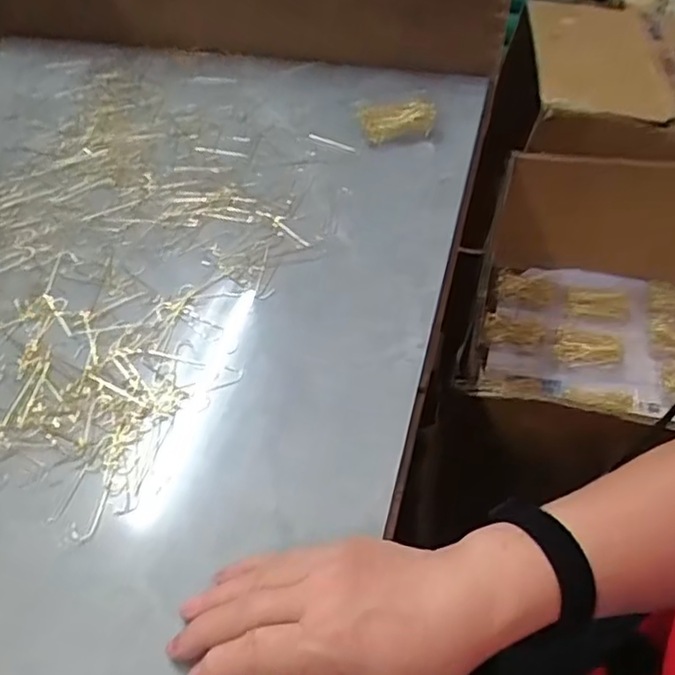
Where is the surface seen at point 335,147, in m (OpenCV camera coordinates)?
(-0.002, -0.179, 0.601)

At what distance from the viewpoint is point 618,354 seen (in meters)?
0.712

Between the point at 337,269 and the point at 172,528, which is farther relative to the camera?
the point at 337,269

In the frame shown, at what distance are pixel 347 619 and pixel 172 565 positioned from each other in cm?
11.7

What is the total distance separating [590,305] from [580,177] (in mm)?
159

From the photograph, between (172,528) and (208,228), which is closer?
(172,528)

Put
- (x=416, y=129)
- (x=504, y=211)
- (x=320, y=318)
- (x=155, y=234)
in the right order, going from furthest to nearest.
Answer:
1. (x=504, y=211)
2. (x=416, y=129)
3. (x=155, y=234)
4. (x=320, y=318)

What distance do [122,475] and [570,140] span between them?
653mm

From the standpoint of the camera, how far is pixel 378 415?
41.6 centimetres

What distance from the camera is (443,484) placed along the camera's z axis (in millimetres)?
519

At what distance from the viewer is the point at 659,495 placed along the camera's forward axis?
353 mm

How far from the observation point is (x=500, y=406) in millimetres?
505

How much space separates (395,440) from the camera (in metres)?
0.406

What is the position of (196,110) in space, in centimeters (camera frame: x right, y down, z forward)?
(-14.7, -23.7, 66.5)

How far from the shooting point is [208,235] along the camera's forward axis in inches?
21.12

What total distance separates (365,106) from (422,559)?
1.445 feet

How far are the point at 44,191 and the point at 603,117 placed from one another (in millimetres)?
620

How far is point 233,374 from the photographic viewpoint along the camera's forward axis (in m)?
0.440

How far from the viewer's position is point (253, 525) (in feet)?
1.223

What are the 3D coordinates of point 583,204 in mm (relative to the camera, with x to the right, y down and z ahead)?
(285, -154, 739)

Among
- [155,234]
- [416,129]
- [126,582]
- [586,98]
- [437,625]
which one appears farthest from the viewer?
[586,98]

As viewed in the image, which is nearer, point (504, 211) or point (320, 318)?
point (320, 318)

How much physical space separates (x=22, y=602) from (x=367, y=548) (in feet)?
0.627
